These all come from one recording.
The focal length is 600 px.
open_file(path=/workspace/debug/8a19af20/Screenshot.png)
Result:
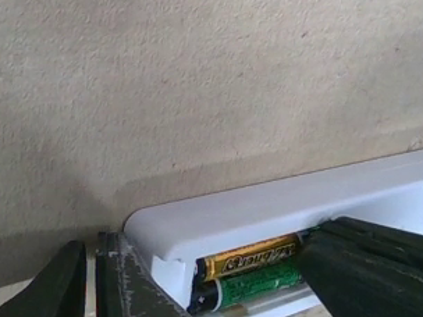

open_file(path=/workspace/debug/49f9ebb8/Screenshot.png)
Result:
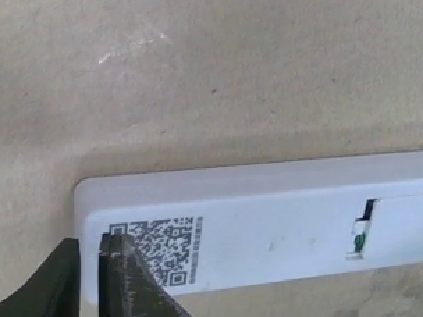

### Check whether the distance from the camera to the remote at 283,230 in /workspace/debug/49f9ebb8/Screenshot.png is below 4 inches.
No

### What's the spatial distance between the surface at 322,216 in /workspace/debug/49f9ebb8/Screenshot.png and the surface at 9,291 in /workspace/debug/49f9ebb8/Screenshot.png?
From the surface at 322,216 in /workspace/debug/49f9ebb8/Screenshot.png to the surface at 9,291 in /workspace/debug/49f9ebb8/Screenshot.png it is 4 inches.

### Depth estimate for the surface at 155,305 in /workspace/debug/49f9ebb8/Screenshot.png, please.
The z-distance from the camera to the surface at 155,305 in /workspace/debug/49f9ebb8/Screenshot.png is 4 inches.

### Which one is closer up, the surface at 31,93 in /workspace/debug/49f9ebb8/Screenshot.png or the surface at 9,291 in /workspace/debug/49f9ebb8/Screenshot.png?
Depth-wise, of the surface at 31,93 in /workspace/debug/49f9ebb8/Screenshot.png and the surface at 9,291 in /workspace/debug/49f9ebb8/Screenshot.png, the nearer is the surface at 31,93 in /workspace/debug/49f9ebb8/Screenshot.png.

